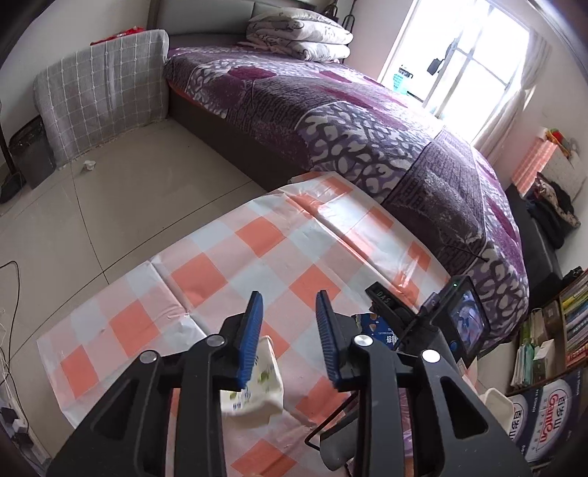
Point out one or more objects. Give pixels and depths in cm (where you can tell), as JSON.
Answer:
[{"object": "purple bed", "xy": [330, 110], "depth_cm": 52.9}, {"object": "box", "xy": [375, 326], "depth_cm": 27.9}, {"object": "bookshelf", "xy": [573, 315]}, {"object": "checked tablecloth", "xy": [235, 264], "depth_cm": 30.1}, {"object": "crumpled white paper cup", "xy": [257, 389]}]

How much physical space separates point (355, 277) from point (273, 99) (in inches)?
20.55

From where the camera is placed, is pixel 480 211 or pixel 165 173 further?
pixel 165 173

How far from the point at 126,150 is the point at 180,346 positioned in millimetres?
957

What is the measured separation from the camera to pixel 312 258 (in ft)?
1.10

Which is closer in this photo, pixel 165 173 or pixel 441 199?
pixel 441 199

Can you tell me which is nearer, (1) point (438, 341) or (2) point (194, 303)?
(1) point (438, 341)

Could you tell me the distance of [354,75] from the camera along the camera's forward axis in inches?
48.24

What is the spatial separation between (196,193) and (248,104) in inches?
13.45

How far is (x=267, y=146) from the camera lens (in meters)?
0.61

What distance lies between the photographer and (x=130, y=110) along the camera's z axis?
746 millimetres

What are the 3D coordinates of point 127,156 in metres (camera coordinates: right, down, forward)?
(-0.692, -0.369, 0.732)

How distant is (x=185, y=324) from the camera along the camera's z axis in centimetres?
23.8

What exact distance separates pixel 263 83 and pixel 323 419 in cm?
80.9

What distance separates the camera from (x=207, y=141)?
33.61 inches

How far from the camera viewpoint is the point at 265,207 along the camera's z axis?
1.235 feet

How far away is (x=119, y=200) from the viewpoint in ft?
2.00

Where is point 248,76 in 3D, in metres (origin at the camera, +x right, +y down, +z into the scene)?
(-0.137, -0.565, 0.603)
